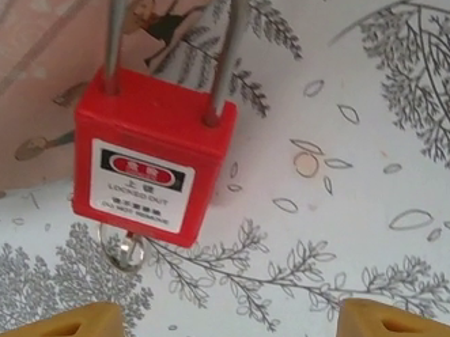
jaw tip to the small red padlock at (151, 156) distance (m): 0.054
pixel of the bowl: no bowl in view
